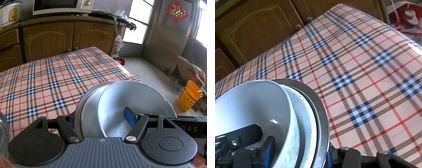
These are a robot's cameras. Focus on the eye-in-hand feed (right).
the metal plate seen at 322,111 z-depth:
12.8 centimetres
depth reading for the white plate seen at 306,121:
12.0 centimetres
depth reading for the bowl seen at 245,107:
16.4 centimetres
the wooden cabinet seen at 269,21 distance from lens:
73.0 centimetres
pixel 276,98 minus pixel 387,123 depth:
-11.2 centimetres
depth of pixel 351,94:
33.2 centimetres
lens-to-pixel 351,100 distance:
32.2 centimetres
